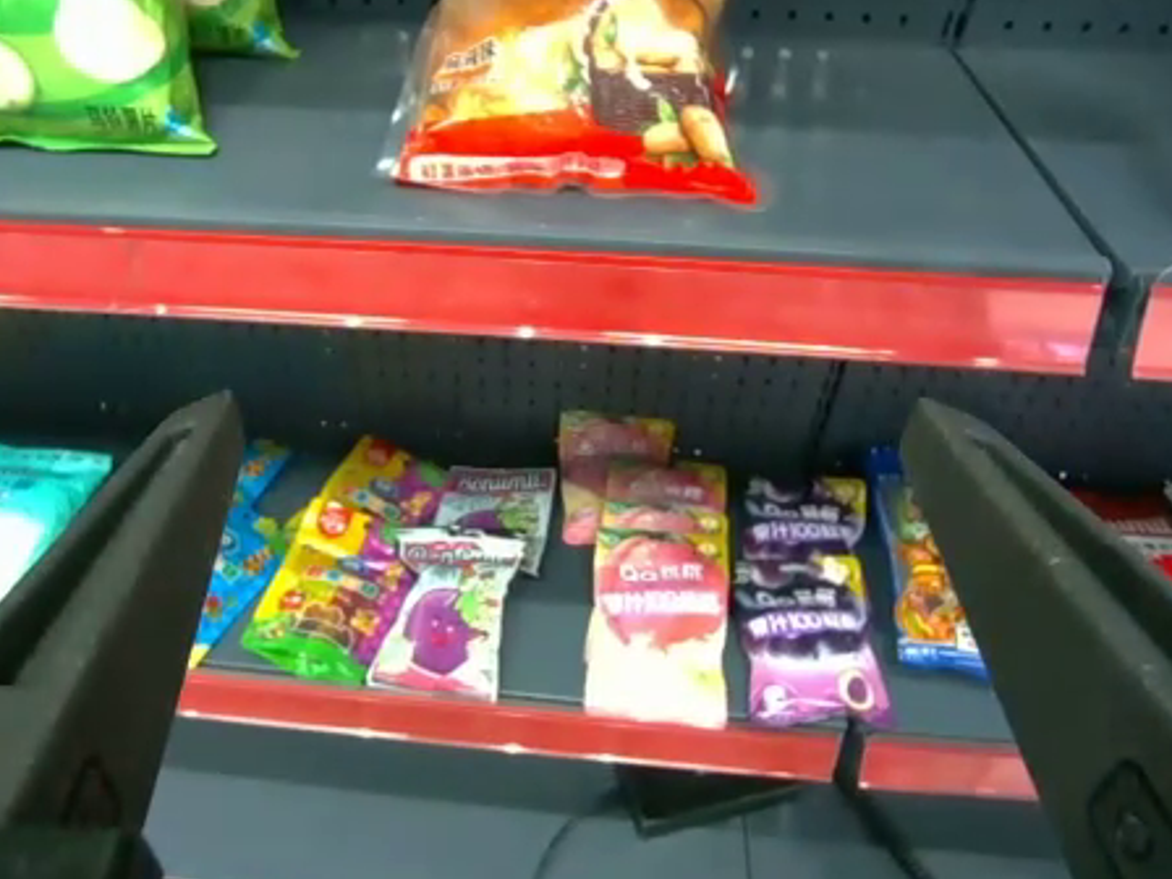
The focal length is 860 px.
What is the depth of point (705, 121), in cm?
40.8
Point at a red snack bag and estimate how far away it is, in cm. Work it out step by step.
Location: (563, 92)
Endpoints: (406, 91), (723, 91)
Apparent span = 723 - 406 = 317 px
Physical span: about 15.7 cm
Depth = focal length * physical span / apparent span = 860 * 15.7 / 317 = 42.6 cm
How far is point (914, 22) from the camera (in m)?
0.578
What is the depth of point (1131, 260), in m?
0.388
